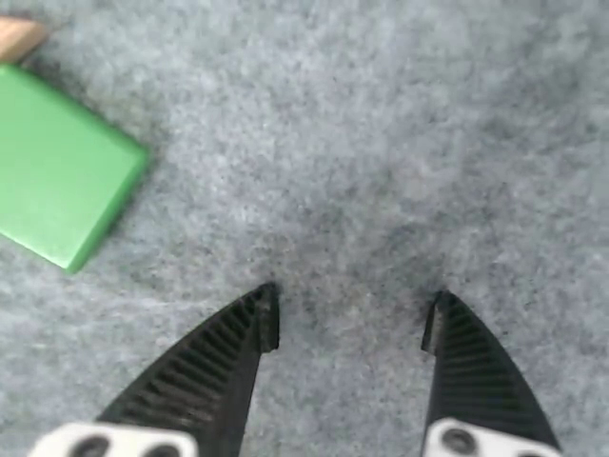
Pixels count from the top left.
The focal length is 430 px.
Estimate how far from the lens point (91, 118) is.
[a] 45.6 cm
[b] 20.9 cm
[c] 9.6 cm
[c] 9.6 cm
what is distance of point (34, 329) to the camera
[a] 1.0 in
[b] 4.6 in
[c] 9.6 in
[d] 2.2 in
[b] 4.6 in
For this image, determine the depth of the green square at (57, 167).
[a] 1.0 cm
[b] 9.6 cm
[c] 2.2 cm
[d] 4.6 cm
[b] 9.6 cm
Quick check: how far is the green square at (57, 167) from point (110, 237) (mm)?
23 mm
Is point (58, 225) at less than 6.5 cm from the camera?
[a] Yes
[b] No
[b] No
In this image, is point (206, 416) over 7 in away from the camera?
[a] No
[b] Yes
[a] No
